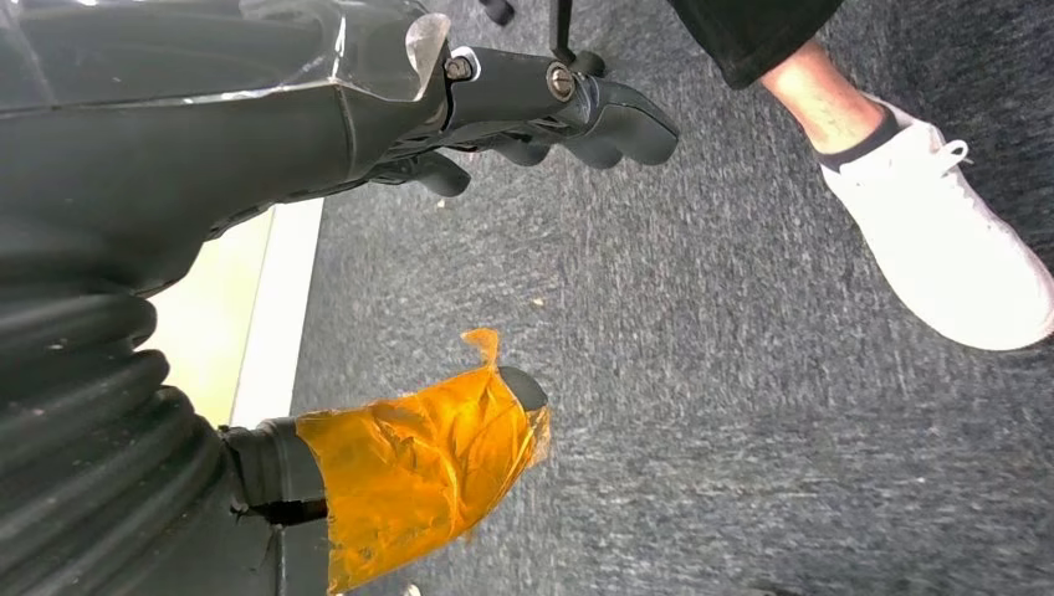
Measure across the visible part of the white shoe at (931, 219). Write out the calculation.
Physical size ≈ 18.6 cm
Edges: (883, 145), (1015, 348)
Apparent size = √((1015 − 883)² + (348 − 145)²) = 242 px
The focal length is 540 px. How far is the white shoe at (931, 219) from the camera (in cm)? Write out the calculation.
Distance from the camera = focal length × physical size ÷ apparent size = 540 × 18.6 ÷ 242 = 41.5 cm
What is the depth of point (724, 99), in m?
0.619
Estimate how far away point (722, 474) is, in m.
0.539
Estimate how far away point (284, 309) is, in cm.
116.7
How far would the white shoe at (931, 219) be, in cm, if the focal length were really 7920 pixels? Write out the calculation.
Distance from the camera = focal length × physical size ÷ apparent size = 7920 × 18.6 ÷ 242 = 608.7 cm
